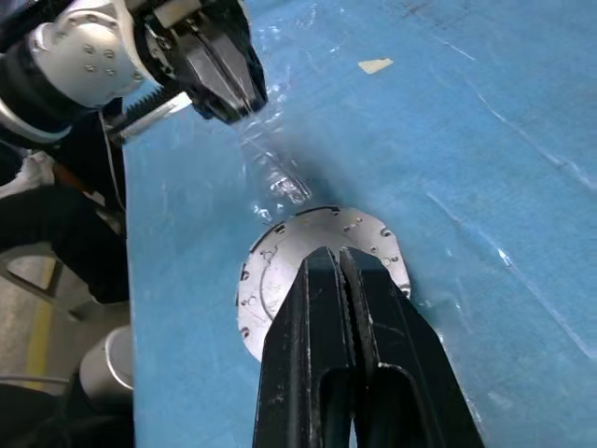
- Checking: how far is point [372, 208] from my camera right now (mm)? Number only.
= 240
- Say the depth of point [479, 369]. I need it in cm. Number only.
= 16.7
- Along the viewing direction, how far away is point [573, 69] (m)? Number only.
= 0.242
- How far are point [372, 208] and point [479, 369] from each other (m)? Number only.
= 0.111
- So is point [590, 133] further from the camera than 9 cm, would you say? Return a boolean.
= true
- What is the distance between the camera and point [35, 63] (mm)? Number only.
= 209
